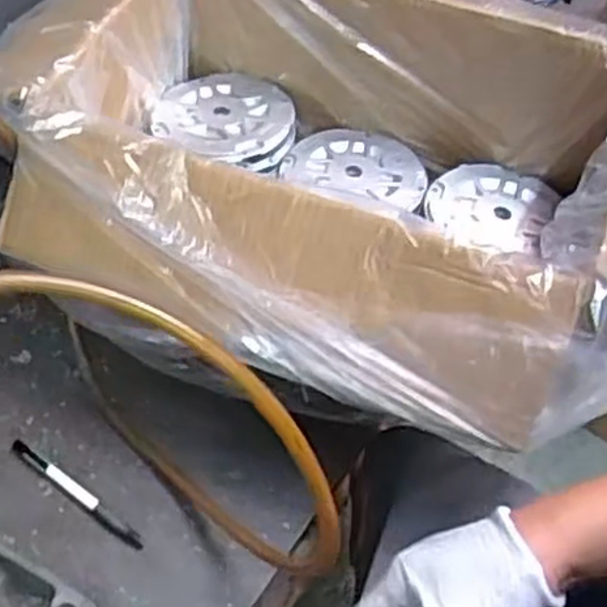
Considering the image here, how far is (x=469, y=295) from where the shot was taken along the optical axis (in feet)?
1.941

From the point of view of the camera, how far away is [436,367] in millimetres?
594

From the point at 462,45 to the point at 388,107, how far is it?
0.351 ft

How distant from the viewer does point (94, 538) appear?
0.695 meters

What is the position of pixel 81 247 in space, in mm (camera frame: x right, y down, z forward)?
(-172, -44, 683)

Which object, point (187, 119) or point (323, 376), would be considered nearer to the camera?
point (323, 376)

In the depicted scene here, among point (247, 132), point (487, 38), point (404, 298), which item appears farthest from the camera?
point (247, 132)

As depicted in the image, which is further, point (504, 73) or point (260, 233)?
point (504, 73)

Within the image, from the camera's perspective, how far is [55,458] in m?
0.725

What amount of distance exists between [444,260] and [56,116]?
0.304 meters

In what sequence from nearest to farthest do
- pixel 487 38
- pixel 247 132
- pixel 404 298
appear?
pixel 404 298 → pixel 487 38 → pixel 247 132

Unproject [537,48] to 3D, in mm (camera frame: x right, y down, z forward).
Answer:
(196, -214, 735)

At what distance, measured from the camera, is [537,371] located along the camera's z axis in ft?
1.841

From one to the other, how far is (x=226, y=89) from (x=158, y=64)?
0.247 feet

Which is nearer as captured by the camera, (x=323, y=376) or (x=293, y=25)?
(x=323, y=376)

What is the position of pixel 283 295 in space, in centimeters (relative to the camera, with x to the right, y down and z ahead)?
(-1.4, -0.6, 61.4)

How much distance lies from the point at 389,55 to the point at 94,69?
260 millimetres

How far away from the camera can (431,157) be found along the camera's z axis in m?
0.866

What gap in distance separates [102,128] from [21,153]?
81 millimetres

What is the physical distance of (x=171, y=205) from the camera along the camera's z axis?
2.069ft

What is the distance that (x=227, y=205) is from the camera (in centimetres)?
62.8

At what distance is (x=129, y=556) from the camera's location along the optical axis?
68.7 cm

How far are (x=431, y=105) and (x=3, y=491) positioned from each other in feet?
1.645
